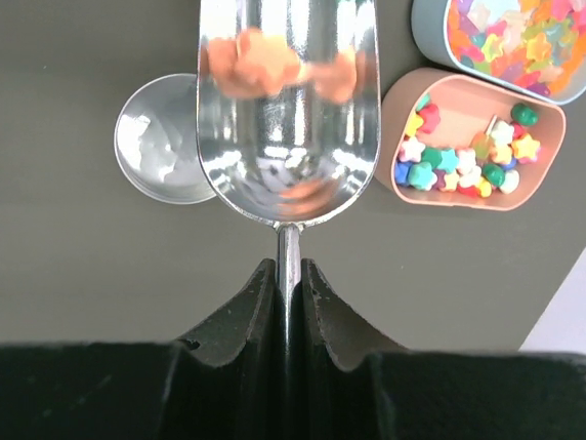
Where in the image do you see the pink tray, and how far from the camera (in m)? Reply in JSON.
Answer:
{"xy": [559, 136], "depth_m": 0.360}

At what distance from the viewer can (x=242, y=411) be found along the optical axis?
57mm

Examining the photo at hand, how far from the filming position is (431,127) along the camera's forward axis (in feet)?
1.066

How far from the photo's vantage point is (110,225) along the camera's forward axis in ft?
0.901

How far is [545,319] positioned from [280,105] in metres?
0.674

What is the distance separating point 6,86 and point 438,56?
0.888 ft

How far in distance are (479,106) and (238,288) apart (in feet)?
0.878

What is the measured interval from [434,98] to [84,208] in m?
0.277

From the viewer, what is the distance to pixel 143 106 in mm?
243

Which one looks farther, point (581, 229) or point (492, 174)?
point (581, 229)

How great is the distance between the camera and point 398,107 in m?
0.293

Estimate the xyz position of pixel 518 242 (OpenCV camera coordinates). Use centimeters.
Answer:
(28.3, 2.8, 49.5)

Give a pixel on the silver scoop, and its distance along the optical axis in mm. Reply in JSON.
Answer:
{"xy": [284, 101], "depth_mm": 119}

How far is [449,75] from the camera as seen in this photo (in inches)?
11.09

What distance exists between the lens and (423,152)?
13.26 inches

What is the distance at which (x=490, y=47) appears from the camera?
1.027ft

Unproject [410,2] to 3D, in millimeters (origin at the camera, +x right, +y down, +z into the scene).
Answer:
(84, -156, 284)

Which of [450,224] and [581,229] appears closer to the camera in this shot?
[450,224]

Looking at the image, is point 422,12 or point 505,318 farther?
point 505,318

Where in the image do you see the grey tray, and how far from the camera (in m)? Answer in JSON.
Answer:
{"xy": [428, 8], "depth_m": 0.265}
